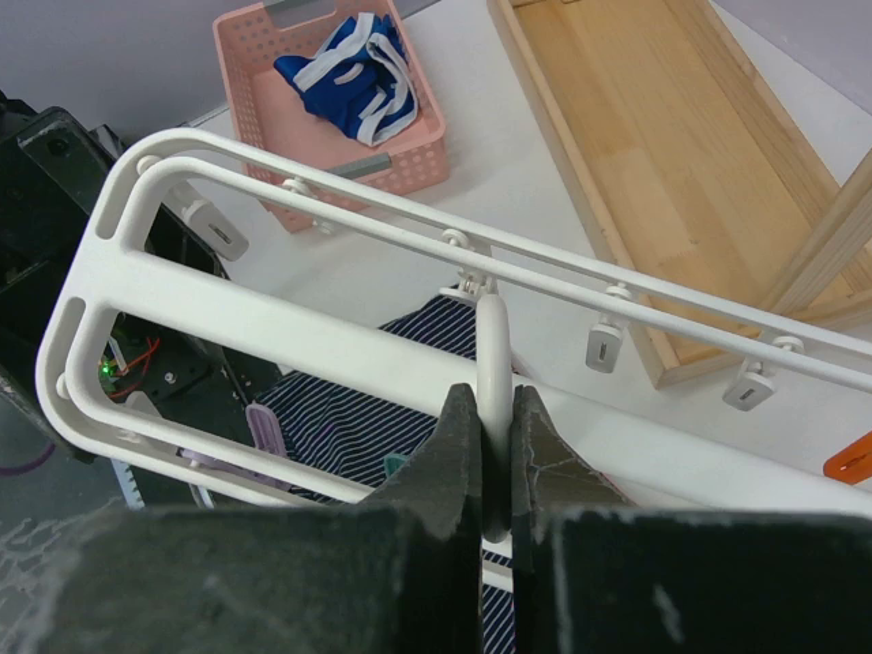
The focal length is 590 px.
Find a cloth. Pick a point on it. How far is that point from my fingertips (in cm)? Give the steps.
Where the fingertips would meet: at (499, 395), depth ≈ 15.0 cm
Cloth: at (349, 82), depth ≈ 66.9 cm
Forward = object depth - fingertip depth = 66.9 - 15.0 = 51.9 cm
Right of the fingertips ≈ -17.6 cm
Down from the fingertips ≈ -29.8 cm
Straight-line distance = √(forward² + right² + down²) = √(51.9² + (-17.6)² + (-29.8)²) = 62.4 cm
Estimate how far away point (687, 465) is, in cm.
22.4
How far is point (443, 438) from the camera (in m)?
0.104
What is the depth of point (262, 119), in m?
0.723
